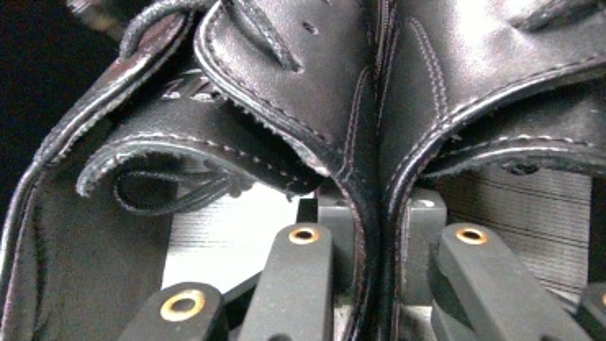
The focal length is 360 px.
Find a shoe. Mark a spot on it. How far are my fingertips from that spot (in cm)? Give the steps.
Where the fingertips would meet: at (366, 181), depth: about 11.2 cm
Shoe: at (282, 109), depth: about 8.1 cm
Forward = object depth - fingertip depth = 8.1 - 11.2 = -3.1 cm
Right of the fingertips: about -2.1 cm
Down from the fingertips: about -1.8 cm
Distance = sqrt(forward^2 + right^2 + down^2) = sqrt((-3.1)^2 + (-2.1)^2 + (-1.8)^2) = 4.2 cm
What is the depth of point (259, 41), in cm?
8.8
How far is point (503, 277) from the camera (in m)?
0.06
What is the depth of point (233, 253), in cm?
18.5
